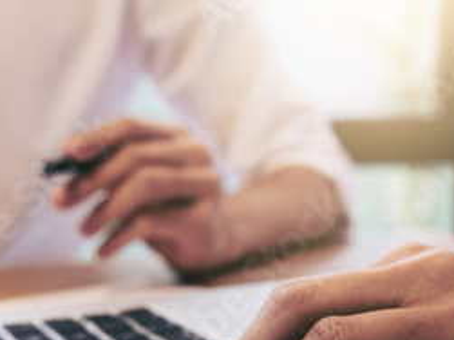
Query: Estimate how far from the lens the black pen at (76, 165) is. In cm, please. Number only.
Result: 83.3
